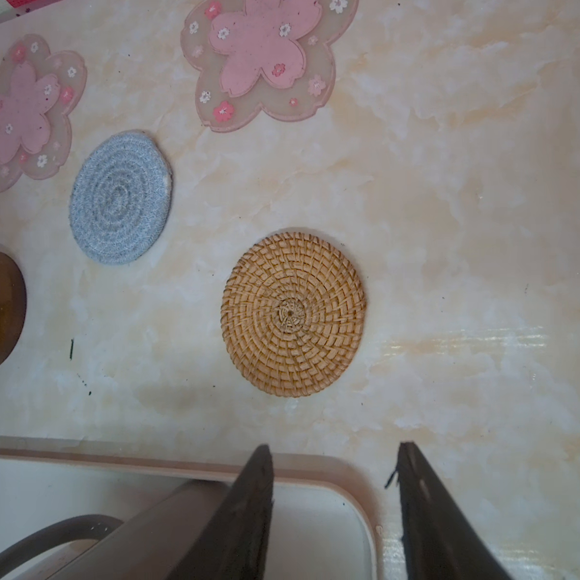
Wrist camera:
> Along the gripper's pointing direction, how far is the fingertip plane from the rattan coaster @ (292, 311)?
132 millimeters.
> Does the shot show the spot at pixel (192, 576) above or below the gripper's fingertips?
Below.
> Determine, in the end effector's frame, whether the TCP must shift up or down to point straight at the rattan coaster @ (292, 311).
Down.
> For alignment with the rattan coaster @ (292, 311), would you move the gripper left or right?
Left.
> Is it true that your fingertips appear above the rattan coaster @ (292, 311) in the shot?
No.
